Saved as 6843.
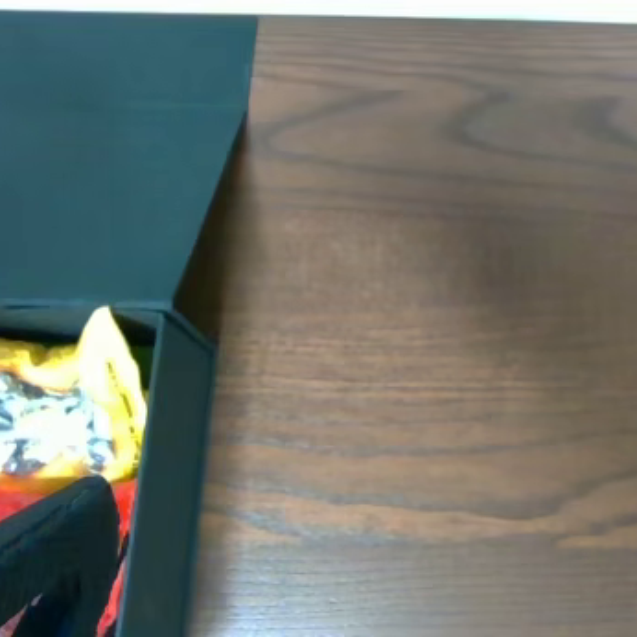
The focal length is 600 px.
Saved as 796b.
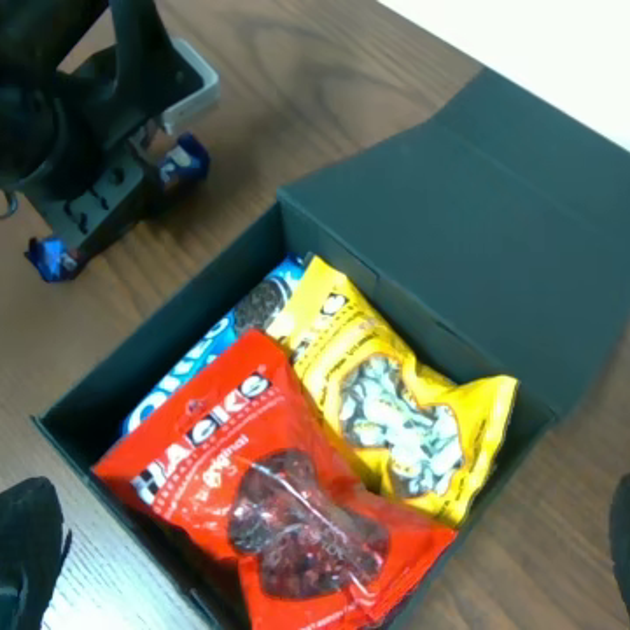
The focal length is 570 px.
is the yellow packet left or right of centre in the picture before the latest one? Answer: Left.
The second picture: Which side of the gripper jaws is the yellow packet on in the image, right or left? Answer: Right.
